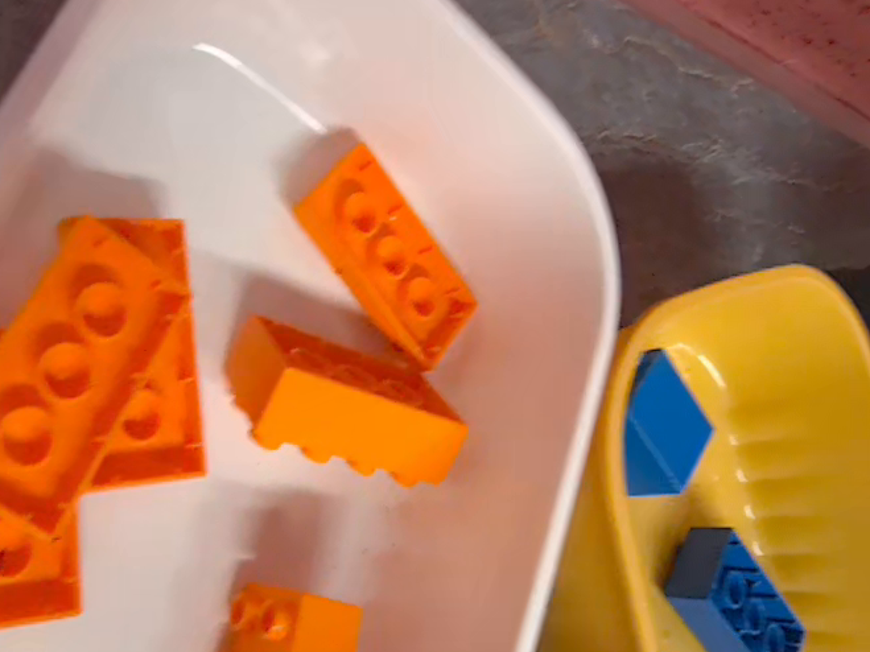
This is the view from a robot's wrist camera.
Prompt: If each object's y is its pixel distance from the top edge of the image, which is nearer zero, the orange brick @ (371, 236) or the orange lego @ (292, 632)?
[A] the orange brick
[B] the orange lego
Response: A

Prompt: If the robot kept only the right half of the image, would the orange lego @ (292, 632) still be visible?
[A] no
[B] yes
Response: A

